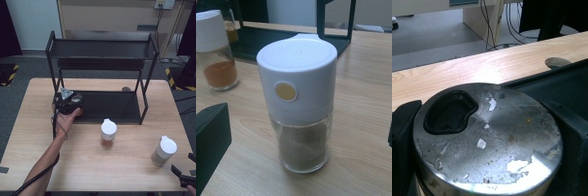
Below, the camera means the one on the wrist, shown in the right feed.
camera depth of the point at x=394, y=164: 66 millimeters
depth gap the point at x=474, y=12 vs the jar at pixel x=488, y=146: 1866 millimeters
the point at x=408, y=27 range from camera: 2011 millimeters
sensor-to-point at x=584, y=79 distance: 373 millimeters
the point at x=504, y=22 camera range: 2113 millimeters
